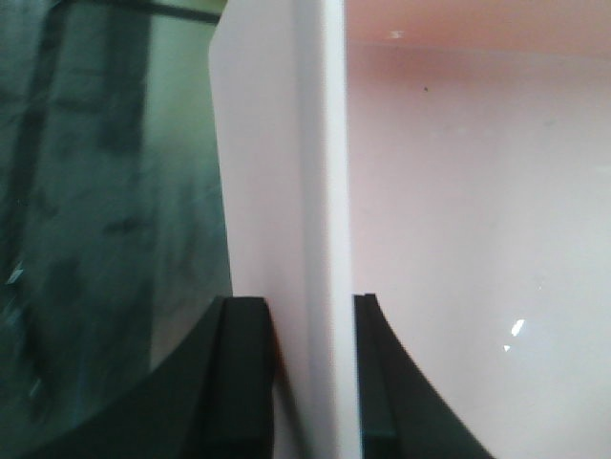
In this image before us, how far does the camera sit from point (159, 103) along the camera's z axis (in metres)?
0.38

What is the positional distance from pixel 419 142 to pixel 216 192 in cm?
18.1

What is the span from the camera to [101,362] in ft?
0.92

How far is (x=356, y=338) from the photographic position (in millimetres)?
86

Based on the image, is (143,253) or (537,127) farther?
(143,253)

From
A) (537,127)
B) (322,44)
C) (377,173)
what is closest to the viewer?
(322,44)

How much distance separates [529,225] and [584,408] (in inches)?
3.67

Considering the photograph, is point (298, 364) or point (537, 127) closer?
point (298, 364)

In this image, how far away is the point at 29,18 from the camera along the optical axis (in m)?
0.38

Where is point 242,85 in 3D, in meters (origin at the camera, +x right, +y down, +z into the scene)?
(-0.016, -0.035, 0.135)

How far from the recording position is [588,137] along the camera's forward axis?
9.83 inches

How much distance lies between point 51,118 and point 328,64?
0.32 m

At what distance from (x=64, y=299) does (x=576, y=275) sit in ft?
0.93

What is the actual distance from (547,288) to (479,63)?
0.372 feet

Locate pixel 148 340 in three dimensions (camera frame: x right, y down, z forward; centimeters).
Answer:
(-9.2, 8.3, 29.4)

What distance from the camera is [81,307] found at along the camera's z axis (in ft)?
0.94

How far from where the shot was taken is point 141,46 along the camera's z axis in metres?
0.40

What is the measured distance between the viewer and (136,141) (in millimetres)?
350

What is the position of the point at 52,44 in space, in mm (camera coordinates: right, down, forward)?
(-193, -128, 375)

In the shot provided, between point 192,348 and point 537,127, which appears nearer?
point 192,348

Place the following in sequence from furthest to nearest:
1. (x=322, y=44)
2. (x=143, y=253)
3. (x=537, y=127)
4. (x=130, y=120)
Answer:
(x=130, y=120)
(x=143, y=253)
(x=537, y=127)
(x=322, y=44)

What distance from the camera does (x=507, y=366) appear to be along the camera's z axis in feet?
0.72

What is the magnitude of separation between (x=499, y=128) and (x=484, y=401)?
4.96 inches
